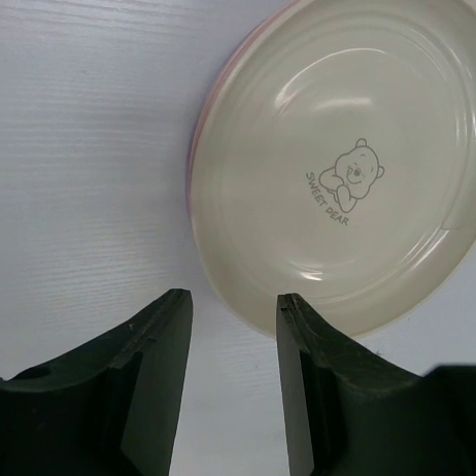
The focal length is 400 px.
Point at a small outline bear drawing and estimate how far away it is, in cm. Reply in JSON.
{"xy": [348, 180], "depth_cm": 24.2}
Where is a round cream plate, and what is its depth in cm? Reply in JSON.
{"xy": [355, 133], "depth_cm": 23.0}
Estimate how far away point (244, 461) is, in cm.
35.2
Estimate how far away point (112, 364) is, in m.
0.079
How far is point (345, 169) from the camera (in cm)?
23.9
